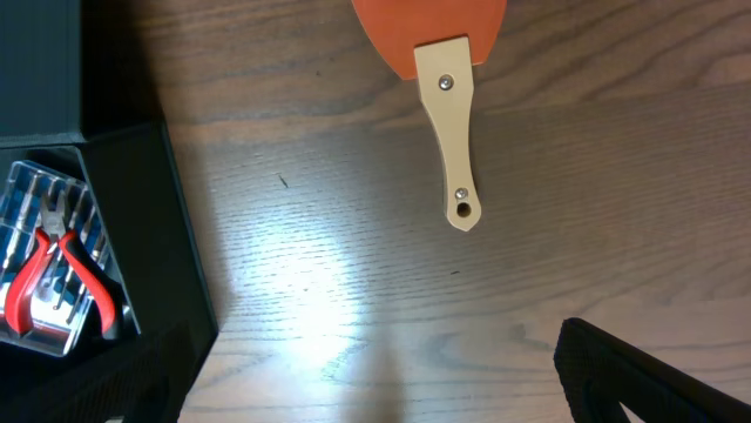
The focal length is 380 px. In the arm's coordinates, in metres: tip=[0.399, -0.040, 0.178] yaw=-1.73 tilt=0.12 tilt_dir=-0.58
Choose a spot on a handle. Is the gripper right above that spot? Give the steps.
Handle: at (441, 58)
Going straight down, the gripper lands at: (361, 174)
Gap right in the image ≈ 0.049 m
Gap up in the image ≈ 0.078 m
Image right, in the arm's axes = (cos(yaw), sin(yaw)) = (cos(-1.73), sin(-1.73)) = (-0.159, -0.987)
Image up, in the arm's axes = (-sin(yaw), cos(yaw)) = (0.987, -0.159)
Move = gap right · image right + gap up · image up = 0.049 · (-0.159, -0.987) + 0.078 · (0.987, -0.159) = (0.069, -0.061) m
Target = tip + move = (0.399, -0.040) + (0.069, -0.061) = (0.468, -0.101) m
Length of the move = √(0.069² + (-0.061)²) = 0.092 m
Lined up (within 0.02 m)? 0.092 ≥ 0.02, so no
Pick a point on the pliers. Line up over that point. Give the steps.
Pliers: at (53, 235)
Going straight down, the gripper lands at: (361, 174)
Gap right in the image ≈ -0.208 m
Gap up in the image ≈ -0.035 m
Image right, in the arm's axes = (cos(yaw), sin(yaw)) = (cos(-1.73), sin(-1.73)) = (-0.159, -0.987)
Image up, in the arm's axes = (-sin(yaw), cos(yaw)) = (0.987, -0.159)
Move = gap right · image right + gap up · image up = -0.208 · (-0.159, -0.987) + (-0.035) · (0.987, -0.159) = (-0.001, 0.211) m
Target = tip + move = (0.399, -0.040) + (-0.001, 0.211) = (0.398, 0.171) m
Length of the move = √((-0.001)² + 0.211²) = 0.211 m
Already lined up (within 0.02 m)? 0.211 ≥ 0.02, so no
